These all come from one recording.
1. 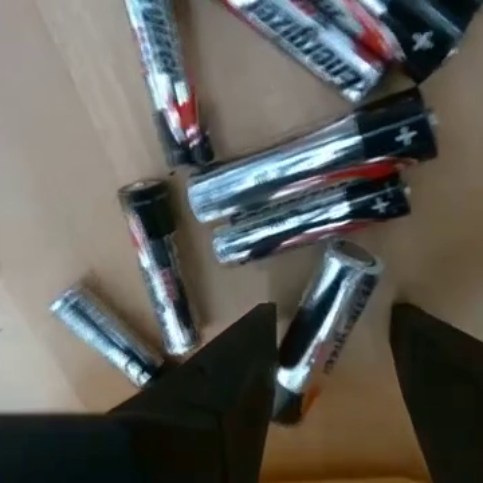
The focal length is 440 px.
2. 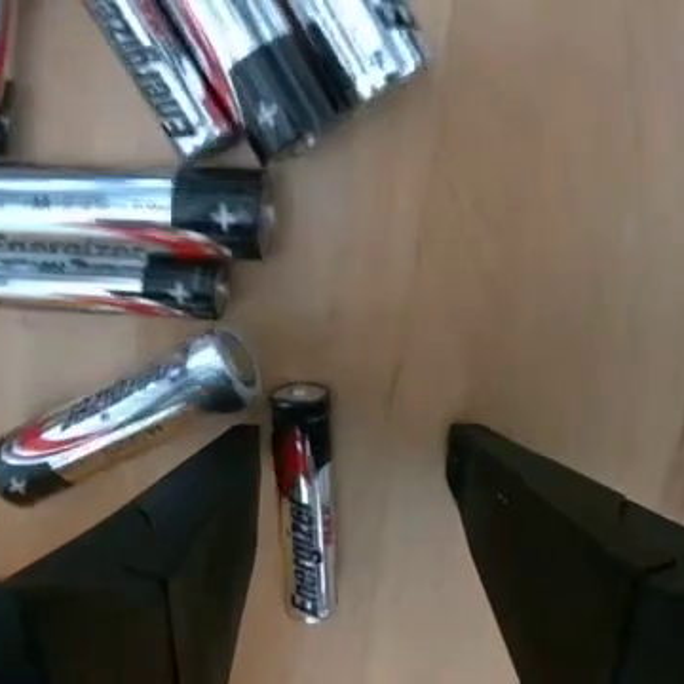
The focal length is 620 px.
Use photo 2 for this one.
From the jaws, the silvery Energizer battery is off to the left as seen in the photo.
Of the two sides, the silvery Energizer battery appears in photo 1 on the right.
